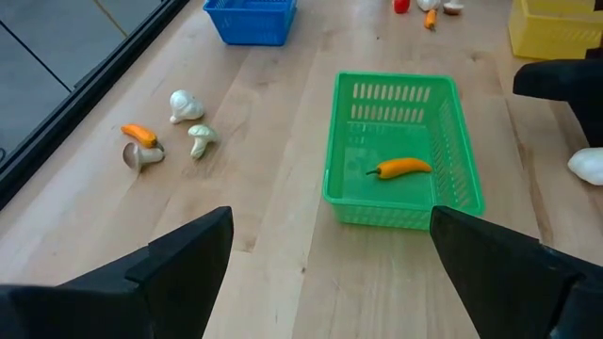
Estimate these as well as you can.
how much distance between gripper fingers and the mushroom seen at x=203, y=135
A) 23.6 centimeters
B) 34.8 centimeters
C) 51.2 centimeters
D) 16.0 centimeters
A) 23.6 centimeters
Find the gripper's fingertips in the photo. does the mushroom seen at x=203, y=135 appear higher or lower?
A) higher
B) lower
A) higher
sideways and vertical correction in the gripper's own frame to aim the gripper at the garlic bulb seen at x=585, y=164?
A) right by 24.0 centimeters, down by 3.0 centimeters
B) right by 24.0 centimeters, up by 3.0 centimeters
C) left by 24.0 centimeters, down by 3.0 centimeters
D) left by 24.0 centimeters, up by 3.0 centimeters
A) right by 24.0 centimeters, down by 3.0 centimeters
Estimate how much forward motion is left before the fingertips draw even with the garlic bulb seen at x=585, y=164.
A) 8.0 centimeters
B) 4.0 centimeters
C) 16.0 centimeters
C) 16.0 centimeters
